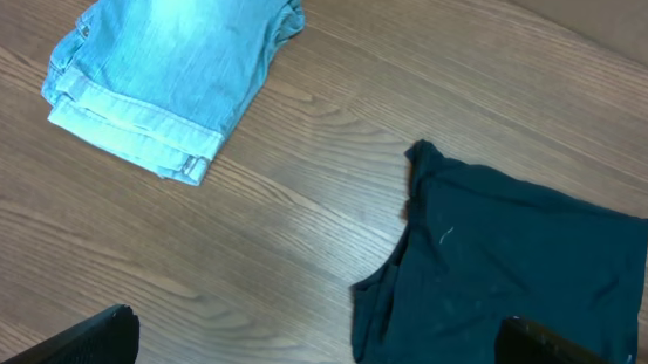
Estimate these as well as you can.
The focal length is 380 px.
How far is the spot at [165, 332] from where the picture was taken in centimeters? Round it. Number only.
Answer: 44
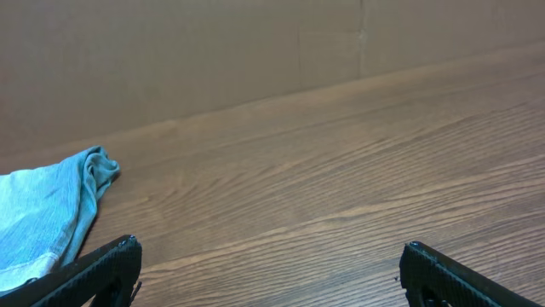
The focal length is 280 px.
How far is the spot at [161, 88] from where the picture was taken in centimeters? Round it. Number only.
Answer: 56
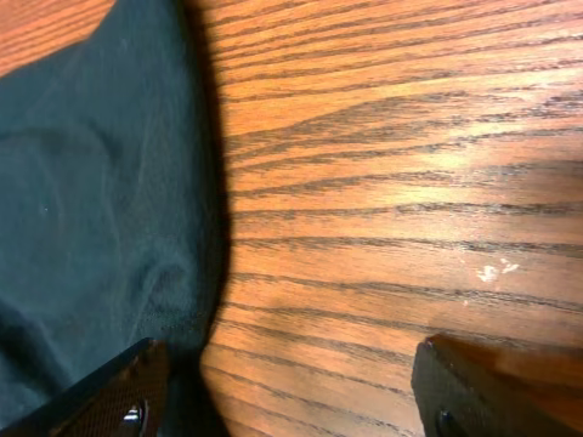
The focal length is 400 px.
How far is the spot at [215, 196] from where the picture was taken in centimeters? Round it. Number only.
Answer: 13
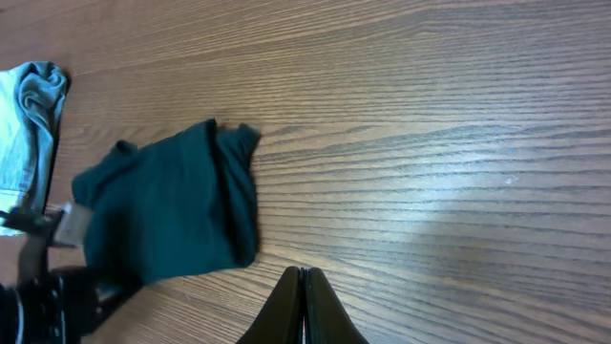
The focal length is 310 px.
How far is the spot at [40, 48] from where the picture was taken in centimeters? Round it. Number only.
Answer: 56
